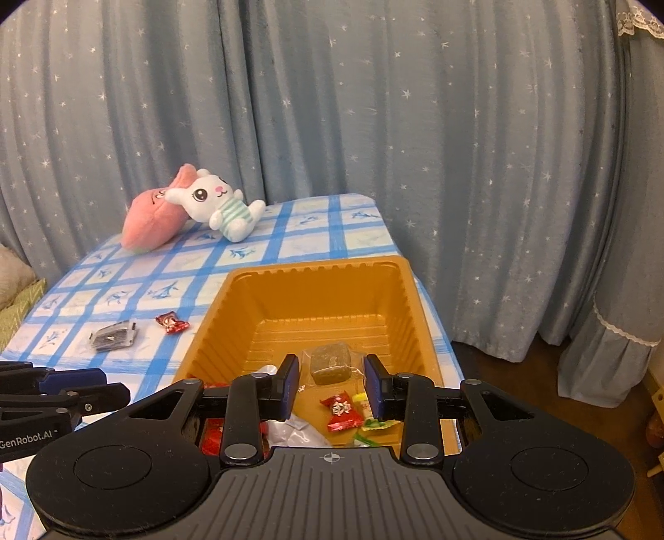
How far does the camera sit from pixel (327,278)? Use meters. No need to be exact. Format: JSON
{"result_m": 0.36}
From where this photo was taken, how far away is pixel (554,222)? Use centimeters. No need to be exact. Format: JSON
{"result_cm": 78}
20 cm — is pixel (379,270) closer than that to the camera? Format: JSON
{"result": false}
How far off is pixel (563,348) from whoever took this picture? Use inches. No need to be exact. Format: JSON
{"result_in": 44}
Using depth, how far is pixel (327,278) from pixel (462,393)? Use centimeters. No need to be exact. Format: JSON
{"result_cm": 28}
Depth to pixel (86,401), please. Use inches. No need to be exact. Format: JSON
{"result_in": 5}
